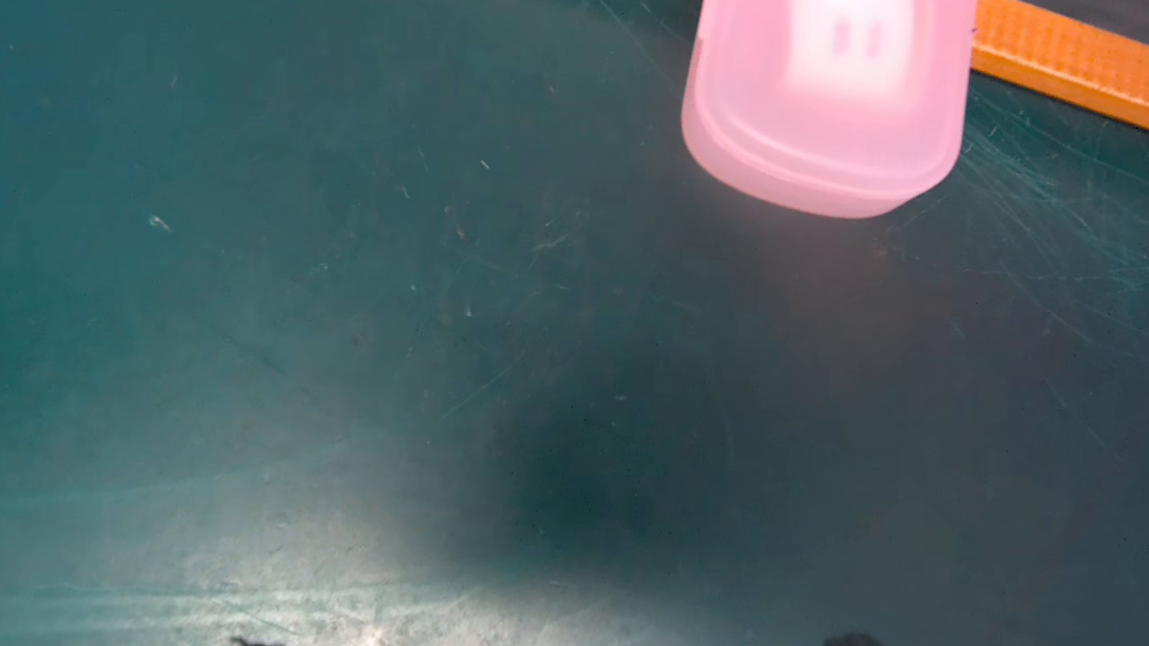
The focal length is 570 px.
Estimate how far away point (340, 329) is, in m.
0.18
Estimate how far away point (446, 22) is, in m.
0.20
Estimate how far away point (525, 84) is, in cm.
19.7
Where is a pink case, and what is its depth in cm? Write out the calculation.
Position in the image: (836, 23)
Opposite edges: (701, 19), (970, 56)
Apparent span = √((970 - 701)² + (56 - 19)²) = 272 px
Physical span ≈ 7.7 cm
Distance from the camera = focal length × physical span / apparent span = 570 × 7.7 / 272 = 16.1 cm
